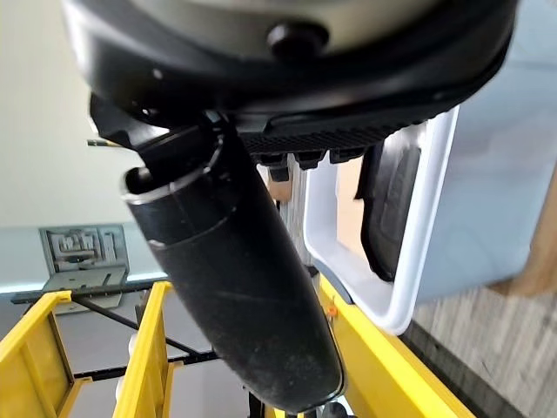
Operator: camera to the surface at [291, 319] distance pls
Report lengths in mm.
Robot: Approximately 77 mm
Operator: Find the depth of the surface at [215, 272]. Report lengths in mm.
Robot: Approximately 65 mm
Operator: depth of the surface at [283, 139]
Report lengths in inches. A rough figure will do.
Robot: Approximately 3 in
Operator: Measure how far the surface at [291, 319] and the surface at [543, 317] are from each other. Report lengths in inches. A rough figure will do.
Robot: Approximately 31 in
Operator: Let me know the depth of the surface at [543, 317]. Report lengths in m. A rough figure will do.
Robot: Approximately 0.56 m
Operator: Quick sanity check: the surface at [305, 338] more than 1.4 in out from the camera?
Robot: Yes
